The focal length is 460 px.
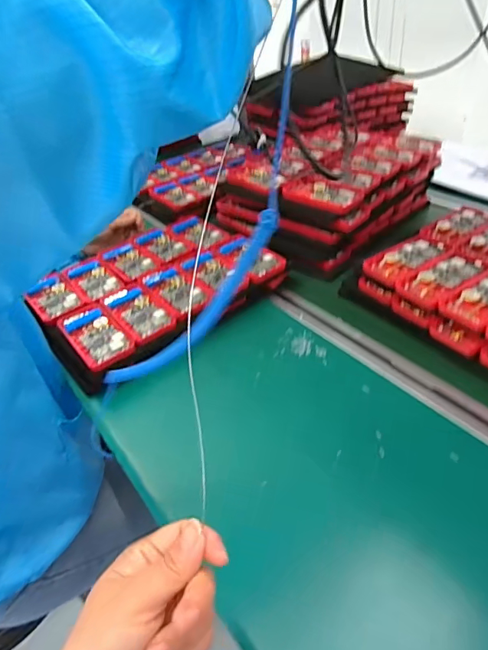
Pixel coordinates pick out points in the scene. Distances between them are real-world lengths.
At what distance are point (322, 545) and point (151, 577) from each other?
1.049 ft

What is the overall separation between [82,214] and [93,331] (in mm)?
334

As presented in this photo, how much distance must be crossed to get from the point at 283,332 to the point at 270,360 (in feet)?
0.176

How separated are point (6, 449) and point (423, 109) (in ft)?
7.655

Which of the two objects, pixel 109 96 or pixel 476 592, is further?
pixel 476 592

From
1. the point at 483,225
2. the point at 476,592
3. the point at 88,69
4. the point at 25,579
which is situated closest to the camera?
the point at 88,69

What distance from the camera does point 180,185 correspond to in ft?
3.334

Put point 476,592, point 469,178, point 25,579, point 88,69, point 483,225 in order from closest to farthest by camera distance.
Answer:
point 88,69 → point 476,592 → point 25,579 → point 483,225 → point 469,178

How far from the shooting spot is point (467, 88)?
2.069 metres

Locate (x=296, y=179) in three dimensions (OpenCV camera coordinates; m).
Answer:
(0.091, -0.250, 0.796)

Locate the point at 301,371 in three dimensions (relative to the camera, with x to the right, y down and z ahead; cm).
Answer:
(7.4, 6.0, 59.6)

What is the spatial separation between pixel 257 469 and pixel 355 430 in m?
0.129

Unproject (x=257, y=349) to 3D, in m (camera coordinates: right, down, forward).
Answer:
(0.018, 0.033, 0.626)

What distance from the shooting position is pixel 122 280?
2.329 ft

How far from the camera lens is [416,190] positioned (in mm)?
907

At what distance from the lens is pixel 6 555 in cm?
54.4

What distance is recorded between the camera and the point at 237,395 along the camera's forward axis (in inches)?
23.35

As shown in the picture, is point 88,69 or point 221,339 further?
point 221,339

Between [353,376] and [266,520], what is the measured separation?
20.3cm

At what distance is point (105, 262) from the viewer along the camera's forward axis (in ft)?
2.475

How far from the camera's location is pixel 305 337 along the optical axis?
0.633 metres

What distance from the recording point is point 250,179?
82.2cm

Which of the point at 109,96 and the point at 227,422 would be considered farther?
the point at 227,422
